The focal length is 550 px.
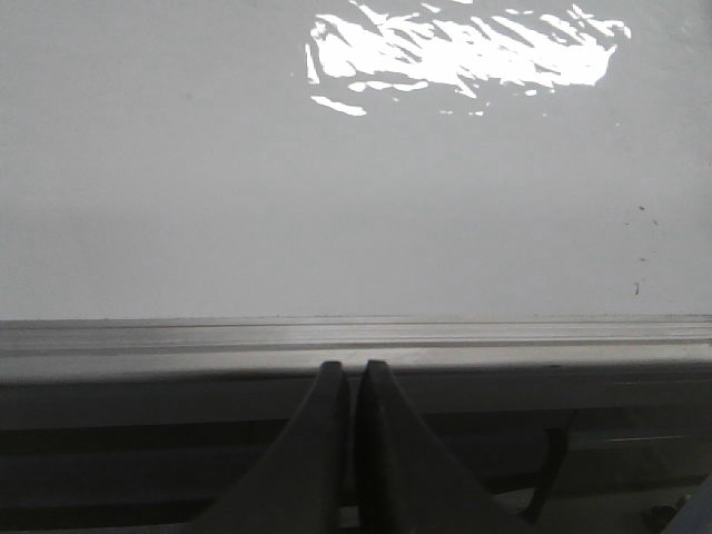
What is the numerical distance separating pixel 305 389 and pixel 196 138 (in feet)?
0.319

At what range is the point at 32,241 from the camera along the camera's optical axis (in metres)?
0.181

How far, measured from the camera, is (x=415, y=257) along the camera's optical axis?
201 mm

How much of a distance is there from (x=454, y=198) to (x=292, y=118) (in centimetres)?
6.8

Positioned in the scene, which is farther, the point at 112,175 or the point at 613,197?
the point at 613,197

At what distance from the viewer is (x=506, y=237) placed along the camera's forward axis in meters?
0.205

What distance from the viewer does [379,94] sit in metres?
0.213

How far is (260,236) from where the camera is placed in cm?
19.5

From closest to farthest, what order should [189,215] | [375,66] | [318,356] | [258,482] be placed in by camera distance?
[258,482] → [318,356] → [189,215] → [375,66]

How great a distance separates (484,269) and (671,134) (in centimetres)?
11.1

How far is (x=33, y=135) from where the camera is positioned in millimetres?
188

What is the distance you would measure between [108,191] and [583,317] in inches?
6.86

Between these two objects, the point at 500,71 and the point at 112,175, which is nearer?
the point at 112,175

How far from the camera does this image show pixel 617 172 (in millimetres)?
226

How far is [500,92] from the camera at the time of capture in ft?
0.750

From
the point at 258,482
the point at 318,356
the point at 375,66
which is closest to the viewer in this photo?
the point at 258,482

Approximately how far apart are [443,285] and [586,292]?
2.15 inches

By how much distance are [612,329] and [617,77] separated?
0.116m

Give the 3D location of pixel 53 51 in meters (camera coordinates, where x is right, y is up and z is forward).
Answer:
(-0.106, 0.068, 0.194)

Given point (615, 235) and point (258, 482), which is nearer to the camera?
point (258, 482)

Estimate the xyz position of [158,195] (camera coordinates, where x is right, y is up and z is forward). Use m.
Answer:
(-0.069, 0.017, 0.191)

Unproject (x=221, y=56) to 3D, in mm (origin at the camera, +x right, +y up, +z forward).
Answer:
(-50, 70, 205)

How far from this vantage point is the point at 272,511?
0.064 m
